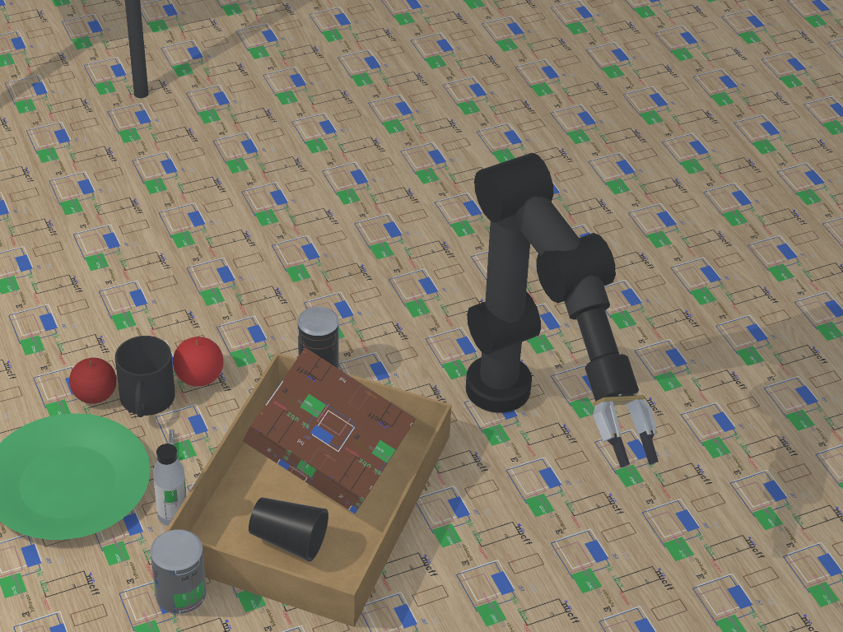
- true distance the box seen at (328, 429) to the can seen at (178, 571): 0.31 metres
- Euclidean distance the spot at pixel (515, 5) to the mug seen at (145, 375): 1.33 metres
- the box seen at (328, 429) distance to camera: 2.75 metres
